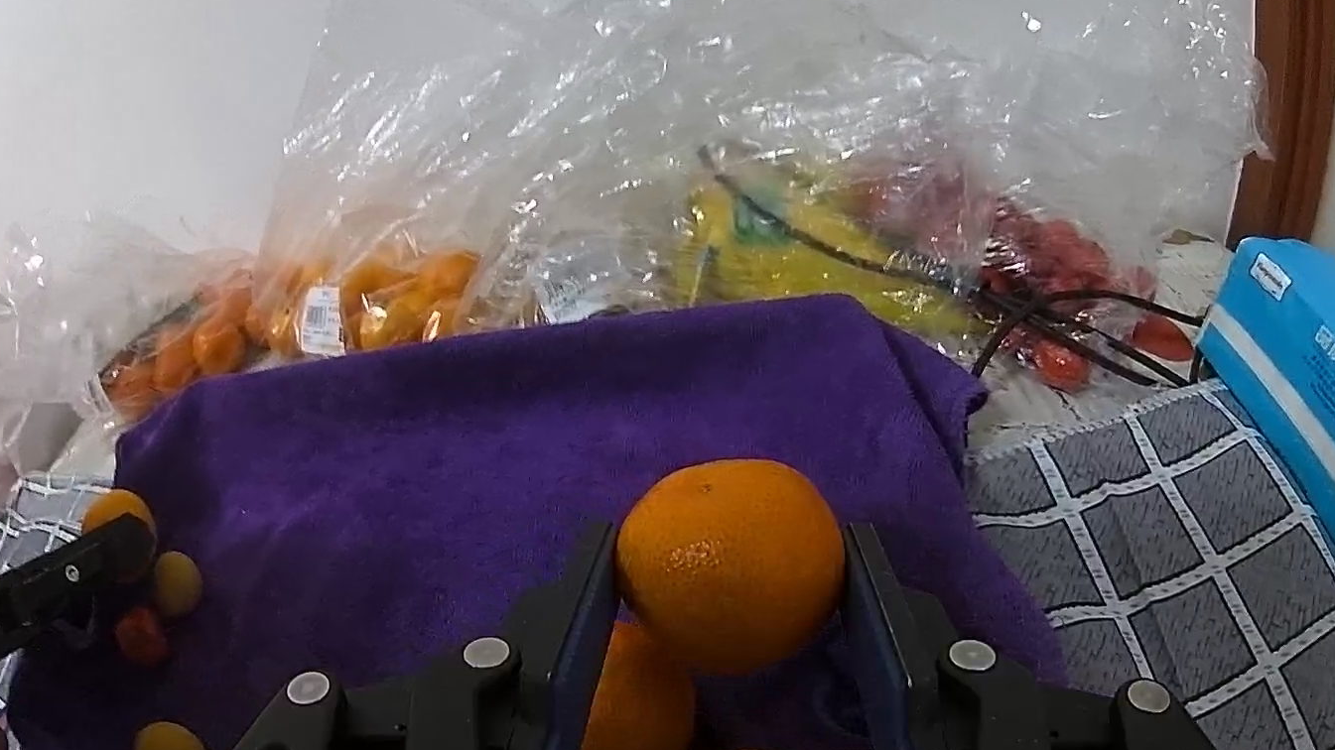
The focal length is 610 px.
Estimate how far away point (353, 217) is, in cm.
28.1
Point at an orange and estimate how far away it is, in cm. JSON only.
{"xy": [731, 551], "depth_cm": 10.0}
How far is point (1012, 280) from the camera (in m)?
0.231
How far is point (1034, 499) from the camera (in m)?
0.177
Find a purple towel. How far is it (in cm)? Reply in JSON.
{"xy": [367, 511], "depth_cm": 19.7}
